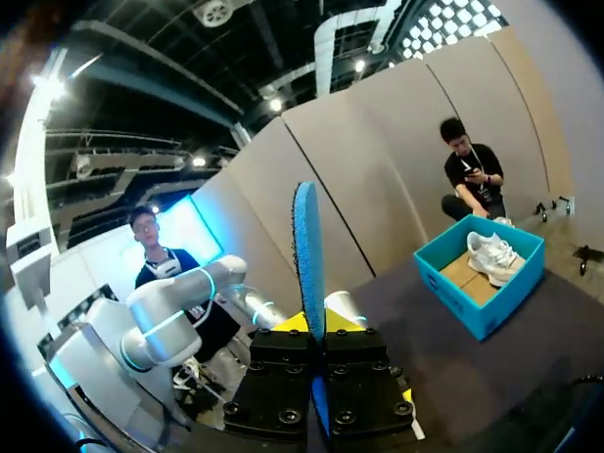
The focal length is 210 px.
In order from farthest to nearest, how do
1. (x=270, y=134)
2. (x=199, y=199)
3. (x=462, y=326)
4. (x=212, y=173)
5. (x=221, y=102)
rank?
(x=212, y=173)
(x=221, y=102)
(x=199, y=199)
(x=270, y=134)
(x=462, y=326)

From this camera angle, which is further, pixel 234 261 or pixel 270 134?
pixel 270 134

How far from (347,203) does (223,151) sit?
17.265ft

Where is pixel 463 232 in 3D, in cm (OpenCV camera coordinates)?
(60.6, 1.7, 60.4)

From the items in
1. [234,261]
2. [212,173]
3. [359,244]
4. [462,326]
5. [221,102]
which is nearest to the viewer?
[462,326]

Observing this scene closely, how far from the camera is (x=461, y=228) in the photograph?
1.970 ft

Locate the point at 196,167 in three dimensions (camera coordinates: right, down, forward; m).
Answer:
(-3.219, -1.779, 5.487)

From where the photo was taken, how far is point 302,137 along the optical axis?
1.506 meters

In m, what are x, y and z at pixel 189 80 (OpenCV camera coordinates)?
(-2.543, -3.188, 3.169)

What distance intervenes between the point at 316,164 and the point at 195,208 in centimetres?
118.0

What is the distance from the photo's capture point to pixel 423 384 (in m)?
0.329

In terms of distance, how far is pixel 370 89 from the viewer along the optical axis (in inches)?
56.29

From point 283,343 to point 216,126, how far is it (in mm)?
6461

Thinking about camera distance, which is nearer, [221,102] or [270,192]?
[270,192]

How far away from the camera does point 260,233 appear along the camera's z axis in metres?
2.068

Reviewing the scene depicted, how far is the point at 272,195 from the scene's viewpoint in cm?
181.4

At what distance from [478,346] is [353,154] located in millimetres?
1560

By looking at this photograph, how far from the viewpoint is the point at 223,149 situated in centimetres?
557.8

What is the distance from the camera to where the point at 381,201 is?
5.471 ft

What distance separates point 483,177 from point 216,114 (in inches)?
218.01

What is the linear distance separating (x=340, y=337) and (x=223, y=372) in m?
1.452

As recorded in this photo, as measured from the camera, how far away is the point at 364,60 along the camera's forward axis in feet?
13.698

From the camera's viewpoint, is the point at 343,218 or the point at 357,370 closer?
the point at 357,370
